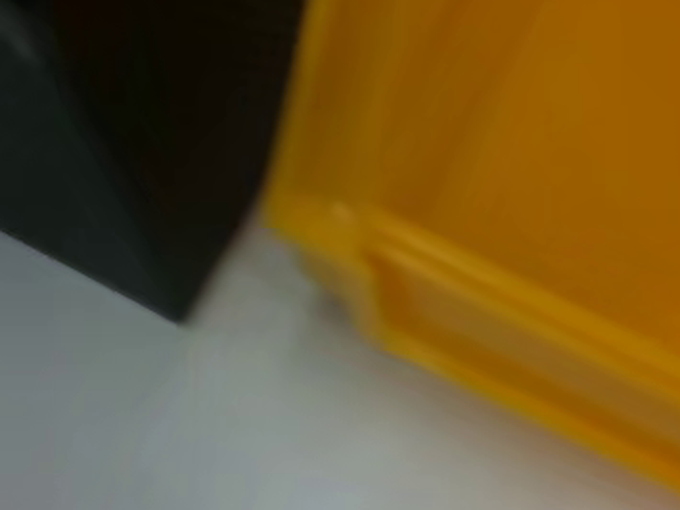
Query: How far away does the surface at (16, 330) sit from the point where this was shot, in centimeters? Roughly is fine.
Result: About 22 centimeters.
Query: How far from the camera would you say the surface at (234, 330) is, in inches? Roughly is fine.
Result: About 9 inches.
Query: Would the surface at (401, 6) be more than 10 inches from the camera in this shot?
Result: No.
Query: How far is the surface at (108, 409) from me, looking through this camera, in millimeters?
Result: About 217 millimeters.
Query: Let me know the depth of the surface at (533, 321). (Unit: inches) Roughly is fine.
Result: About 6 inches.
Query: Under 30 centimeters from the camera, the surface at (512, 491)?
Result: Yes.
